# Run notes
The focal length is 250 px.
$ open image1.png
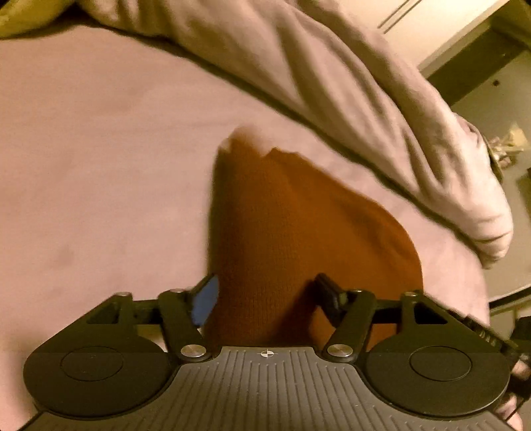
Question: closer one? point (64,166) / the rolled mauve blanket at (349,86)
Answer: Point (64,166)

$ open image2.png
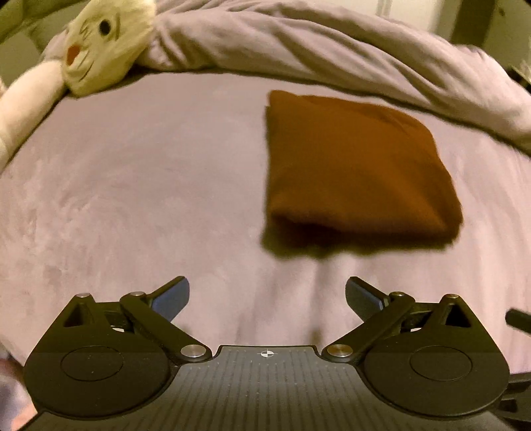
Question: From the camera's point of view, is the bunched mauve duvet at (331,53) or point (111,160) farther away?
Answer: The bunched mauve duvet at (331,53)

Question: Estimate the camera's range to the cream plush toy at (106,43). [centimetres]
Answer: 30.8 cm

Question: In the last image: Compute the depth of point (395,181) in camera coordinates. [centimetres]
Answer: 20.3 cm

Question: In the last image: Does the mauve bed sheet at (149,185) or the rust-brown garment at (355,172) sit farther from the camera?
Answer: The mauve bed sheet

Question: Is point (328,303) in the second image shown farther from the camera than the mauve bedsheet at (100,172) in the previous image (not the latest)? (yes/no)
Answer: Yes

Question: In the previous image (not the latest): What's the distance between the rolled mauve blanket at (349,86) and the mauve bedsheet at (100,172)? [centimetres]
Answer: 30.2 cm

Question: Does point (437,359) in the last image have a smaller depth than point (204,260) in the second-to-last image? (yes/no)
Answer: Yes

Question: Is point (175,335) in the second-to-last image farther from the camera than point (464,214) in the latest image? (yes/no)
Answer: No

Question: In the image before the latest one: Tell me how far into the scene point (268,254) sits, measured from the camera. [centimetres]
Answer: 14.6 cm

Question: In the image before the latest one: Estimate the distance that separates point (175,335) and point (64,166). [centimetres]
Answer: 15.9 cm

